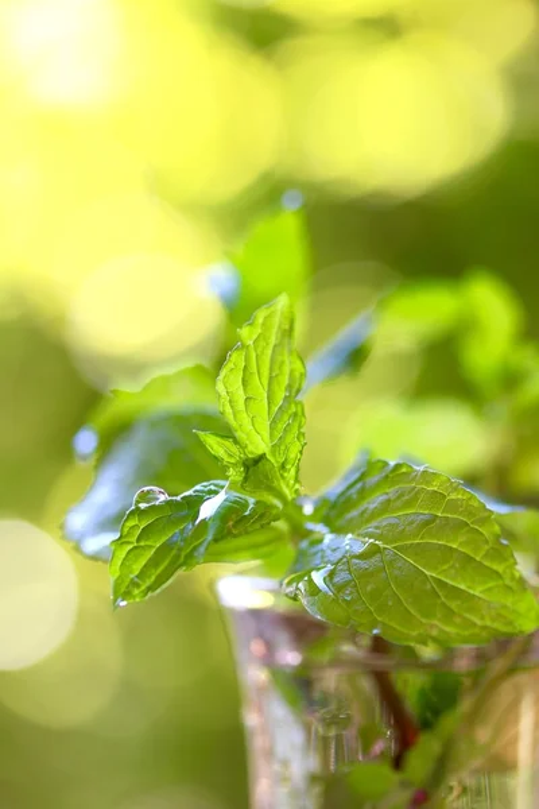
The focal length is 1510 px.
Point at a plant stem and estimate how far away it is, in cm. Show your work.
Position in the image: (395, 707)
Opposite edges: (375, 638), (399, 767)
Apparent span = √((399 − 375)² + (767 − 638)²) = 131 px
Actual span ≈ 1.9 cm
Depth = focal length × actual span / apparent span = 1510 × 1.9 / 131 = 21.9 cm
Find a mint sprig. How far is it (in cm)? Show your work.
Position in the image: (263, 406)
Opposite edges: (260, 495), (266, 306)
Apparent span = √((266 − 260)² + (495 − 306)²) = 189 px
Actual span ≈ 2.4 cm
Depth = focal length × actual span / apparent span = 1510 × 2.4 / 189 = 19.2 cm
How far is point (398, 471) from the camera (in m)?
0.191
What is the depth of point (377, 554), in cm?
18.6
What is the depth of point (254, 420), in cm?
19.4
